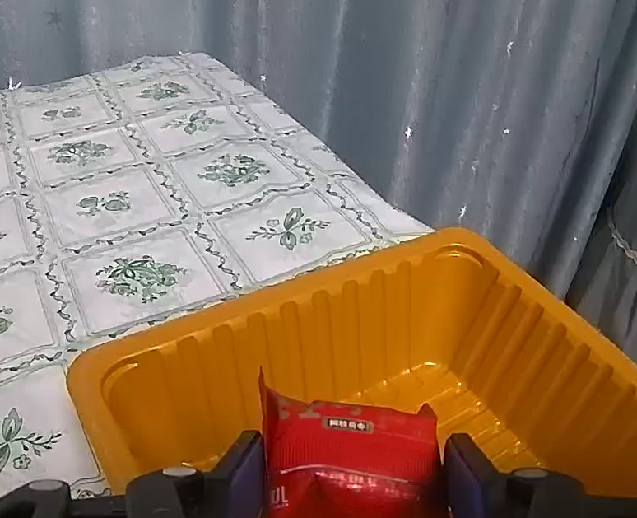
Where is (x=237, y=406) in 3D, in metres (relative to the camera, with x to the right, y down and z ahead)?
(-0.037, 0.065, 0.267)

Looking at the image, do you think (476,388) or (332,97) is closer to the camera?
(476,388)

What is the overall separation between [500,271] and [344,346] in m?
0.085

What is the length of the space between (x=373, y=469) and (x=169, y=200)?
1.070 feet

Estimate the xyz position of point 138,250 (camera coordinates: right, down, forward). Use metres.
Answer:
(-0.114, -0.006, 0.380)

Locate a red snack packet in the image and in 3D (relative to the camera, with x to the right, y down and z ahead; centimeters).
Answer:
(346, 476), at (0.6, 5.0, 13.5)

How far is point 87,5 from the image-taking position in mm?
615

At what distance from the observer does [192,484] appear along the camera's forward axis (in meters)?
0.102

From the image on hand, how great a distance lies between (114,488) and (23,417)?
118 millimetres

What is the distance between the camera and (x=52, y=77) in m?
0.657

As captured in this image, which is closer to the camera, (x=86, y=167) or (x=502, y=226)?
(x=86, y=167)

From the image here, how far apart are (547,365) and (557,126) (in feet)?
3.242

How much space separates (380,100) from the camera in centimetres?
88.7

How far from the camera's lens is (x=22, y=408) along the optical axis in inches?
10.87

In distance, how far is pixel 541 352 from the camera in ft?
0.908

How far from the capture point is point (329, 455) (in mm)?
140

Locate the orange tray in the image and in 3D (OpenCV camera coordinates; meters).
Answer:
(374, 311), at (0.026, 0.025, 0.294)

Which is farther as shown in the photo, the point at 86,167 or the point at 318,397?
the point at 86,167

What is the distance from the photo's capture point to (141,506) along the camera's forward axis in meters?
0.087
